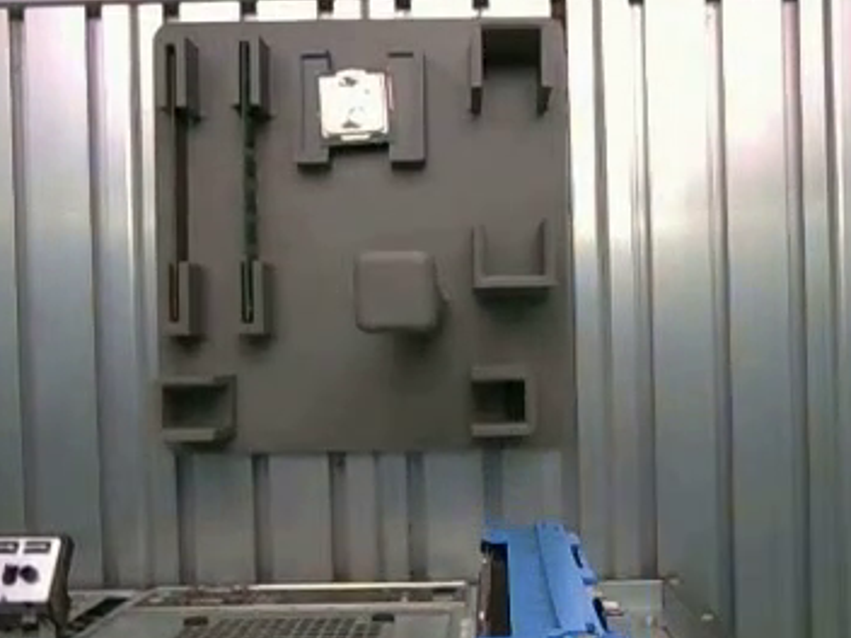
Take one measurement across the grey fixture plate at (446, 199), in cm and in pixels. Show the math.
Physical size ≈ 21.7 cm
Edges: (357, 21), (367, 451)
Apparent size = sqrt((367 - 357)^2 + (451 - 21)^2) = 430 px
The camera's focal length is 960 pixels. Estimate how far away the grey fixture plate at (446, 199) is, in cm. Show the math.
Depth = focal length * physical size / apparent size = 960 * 21.7 / 430 = 48.4 cm
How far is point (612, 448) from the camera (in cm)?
49.3
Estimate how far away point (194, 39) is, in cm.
47.9
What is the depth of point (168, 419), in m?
0.453
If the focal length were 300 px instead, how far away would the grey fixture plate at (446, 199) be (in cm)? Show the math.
Depth = focal length * physical size / apparent size = 300 * 21.7 / 430 = 15.1 cm
